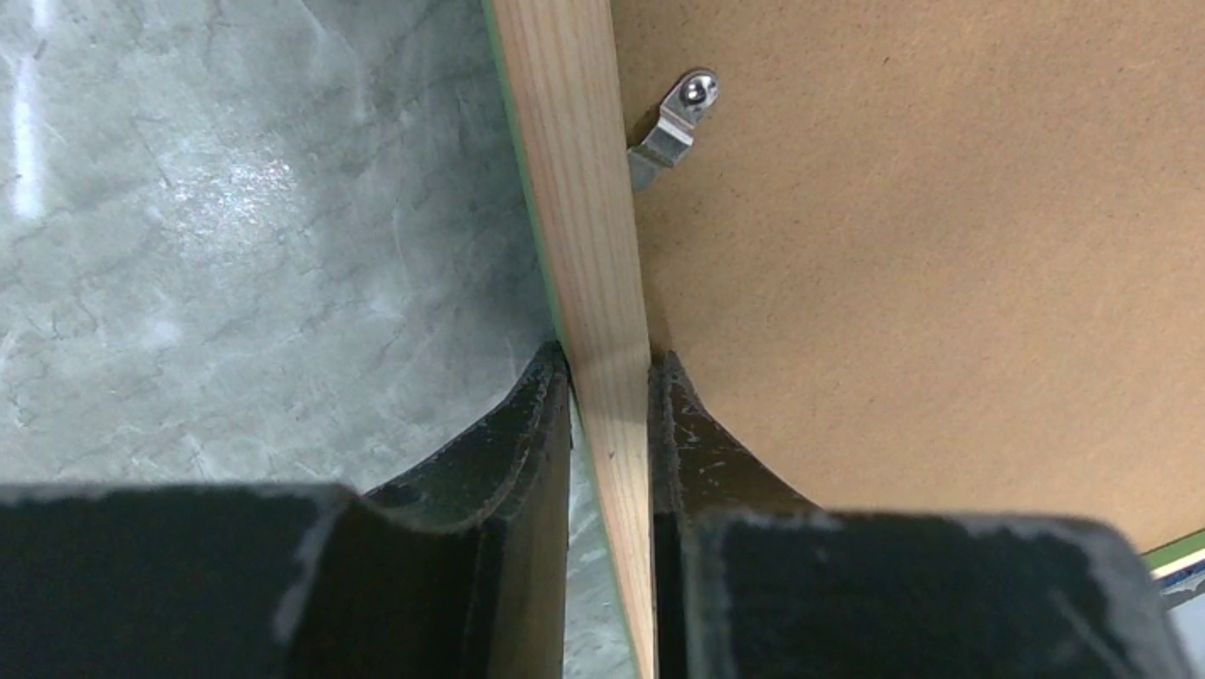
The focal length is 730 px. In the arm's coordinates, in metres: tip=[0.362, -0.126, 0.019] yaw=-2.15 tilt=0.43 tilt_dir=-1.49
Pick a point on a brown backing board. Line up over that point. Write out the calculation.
Brown backing board: pixel (1002, 226)
Going straight down, the gripper lands at: (619, 362)
Gap right in the picture ≈ 0.086 m
Gap up in the picture ≈ 0.018 m
Picture right, in the arm's axes = (cos(yaw), sin(yaw)) = (cos(-2.15), sin(-2.15)) = (-0.547, -0.837)
Picture up, in the arm's axes = (-sin(yaw), cos(yaw)) = (0.837, -0.547)
Move = gap right · picture right + gap up · picture up = 0.086 · (-0.547, -0.837) + 0.018 · (0.837, -0.547) = (-0.032, -0.082) m
Target = tip + move = (0.362, -0.126) + (-0.032, -0.082) = (0.330, -0.208) m
Distance to move = √((-0.032)² + (-0.082)²) = 0.088 m
Lined up to begin with (within 0.02 m)? 0.088 ≥ 0.02, so no
